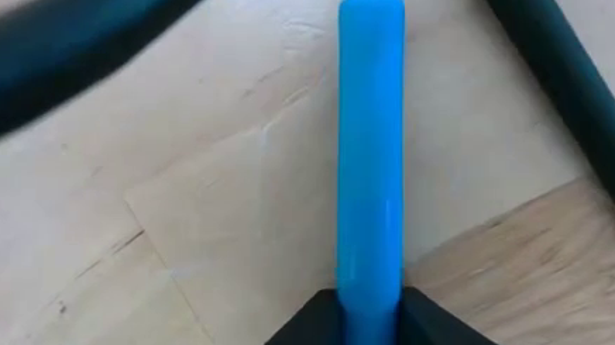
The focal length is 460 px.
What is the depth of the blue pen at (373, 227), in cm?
9.1
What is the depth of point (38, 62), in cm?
9.8
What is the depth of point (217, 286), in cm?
11.1
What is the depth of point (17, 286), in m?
0.11
